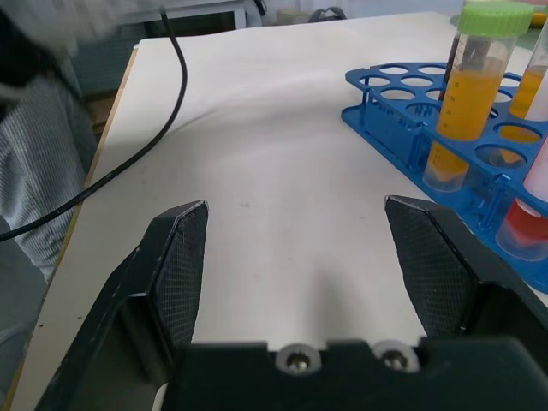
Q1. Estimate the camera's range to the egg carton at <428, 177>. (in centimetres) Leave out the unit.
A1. no egg carton in this image

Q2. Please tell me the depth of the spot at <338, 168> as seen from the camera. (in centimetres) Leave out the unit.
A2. 26.3

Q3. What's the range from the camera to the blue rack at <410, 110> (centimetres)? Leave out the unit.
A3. 25.7

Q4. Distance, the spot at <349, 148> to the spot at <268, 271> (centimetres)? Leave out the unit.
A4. 14.5

